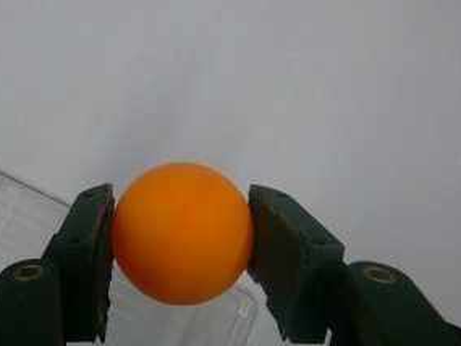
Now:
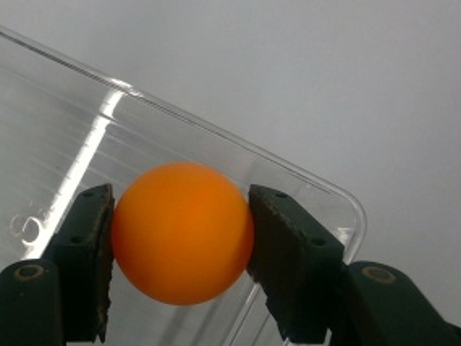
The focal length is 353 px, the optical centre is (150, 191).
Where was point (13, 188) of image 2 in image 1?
hidden
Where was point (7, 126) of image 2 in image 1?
[39, 238]
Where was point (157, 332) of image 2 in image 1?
out of view
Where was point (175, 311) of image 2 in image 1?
out of view
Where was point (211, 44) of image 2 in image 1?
hidden
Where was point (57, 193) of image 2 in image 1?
hidden
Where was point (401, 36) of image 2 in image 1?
[309, 170]
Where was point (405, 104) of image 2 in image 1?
[317, 216]
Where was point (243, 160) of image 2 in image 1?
hidden
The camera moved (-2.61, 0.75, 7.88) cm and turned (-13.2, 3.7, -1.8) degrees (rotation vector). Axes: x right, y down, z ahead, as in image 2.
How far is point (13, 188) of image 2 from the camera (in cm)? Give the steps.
In image 1: hidden, so can't triangulate
Depth by eye ≈ 20.6 cm
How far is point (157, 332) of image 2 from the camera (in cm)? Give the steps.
In image 1: out of view, so can't triangulate
Depth by eye ≈ 19.3 cm
